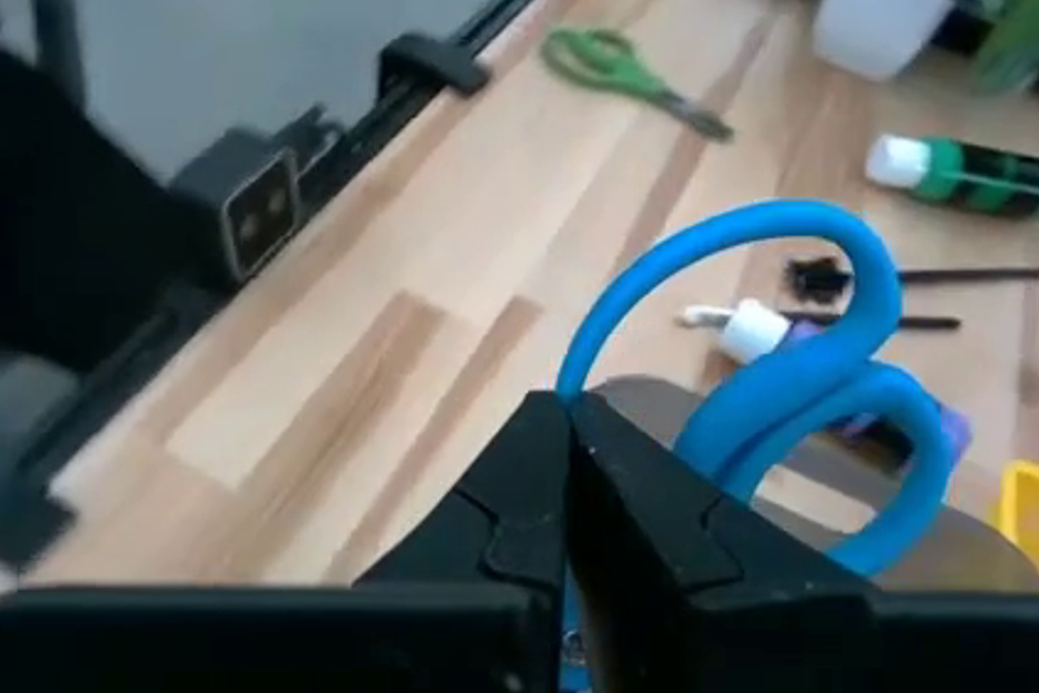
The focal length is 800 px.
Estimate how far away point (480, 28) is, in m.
0.49
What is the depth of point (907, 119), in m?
0.49
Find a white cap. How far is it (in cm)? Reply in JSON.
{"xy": [900, 153], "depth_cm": 42.7}
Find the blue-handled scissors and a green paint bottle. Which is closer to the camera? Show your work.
Blue-handled scissors: pixel (814, 384), depth ≈ 11.9 cm
Green paint bottle: pixel (966, 175), depth ≈ 42.2 cm
Depths: 11.9 < 42.2
Closer: blue-handled scissors
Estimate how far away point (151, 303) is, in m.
0.32
